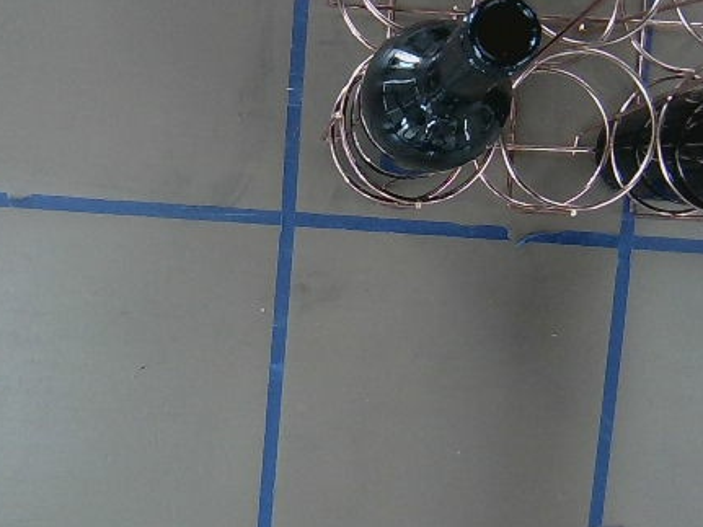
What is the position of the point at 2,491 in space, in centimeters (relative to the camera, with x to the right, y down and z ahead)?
(-24.3, 15.9, 50.9)

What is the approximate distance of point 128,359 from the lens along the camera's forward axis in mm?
512

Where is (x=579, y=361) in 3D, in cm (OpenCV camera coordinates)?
(16.2, 7.0, 54.8)

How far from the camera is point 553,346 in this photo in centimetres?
54.5

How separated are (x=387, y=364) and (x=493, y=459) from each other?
0.340 feet

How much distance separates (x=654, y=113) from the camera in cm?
43.4

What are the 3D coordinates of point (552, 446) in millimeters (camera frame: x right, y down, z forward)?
(143, 131, 550)

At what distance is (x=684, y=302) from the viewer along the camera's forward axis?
552 millimetres

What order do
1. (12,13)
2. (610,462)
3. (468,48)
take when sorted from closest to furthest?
1. (468,48)
2. (12,13)
3. (610,462)

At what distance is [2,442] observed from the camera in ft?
1.662

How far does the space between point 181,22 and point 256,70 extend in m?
0.059

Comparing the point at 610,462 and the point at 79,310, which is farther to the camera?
the point at 610,462

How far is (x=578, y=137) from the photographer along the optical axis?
53.2cm

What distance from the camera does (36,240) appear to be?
49.9 centimetres

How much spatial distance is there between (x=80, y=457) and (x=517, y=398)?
1.018 feet

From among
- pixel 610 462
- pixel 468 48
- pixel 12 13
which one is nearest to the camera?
pixel 468 48

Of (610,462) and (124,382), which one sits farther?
(610,462)

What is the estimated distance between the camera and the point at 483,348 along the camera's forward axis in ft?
1.769

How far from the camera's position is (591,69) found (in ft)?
1.742

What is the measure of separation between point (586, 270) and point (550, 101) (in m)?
0.120

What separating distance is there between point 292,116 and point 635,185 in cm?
22.4

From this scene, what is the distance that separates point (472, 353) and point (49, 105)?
336mm

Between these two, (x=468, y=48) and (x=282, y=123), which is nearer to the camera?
(x=468, y=48)
